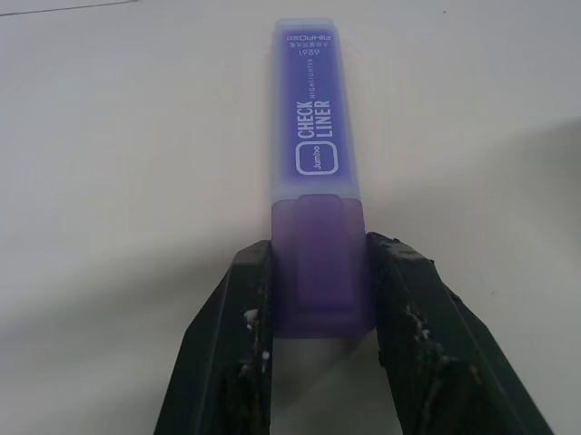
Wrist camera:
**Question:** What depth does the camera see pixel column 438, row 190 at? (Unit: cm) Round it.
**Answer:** Somewhere near 12 cm.

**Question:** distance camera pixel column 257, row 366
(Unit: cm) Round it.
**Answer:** 6 cm from the camera.

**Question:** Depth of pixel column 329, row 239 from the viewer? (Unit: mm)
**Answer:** About 88 mm from the camera.

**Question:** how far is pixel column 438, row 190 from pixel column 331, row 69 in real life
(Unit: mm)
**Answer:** Around 52 mm.

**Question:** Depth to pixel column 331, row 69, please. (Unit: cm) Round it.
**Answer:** 12 cm from the camera.

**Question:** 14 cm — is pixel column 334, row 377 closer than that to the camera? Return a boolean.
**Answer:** True

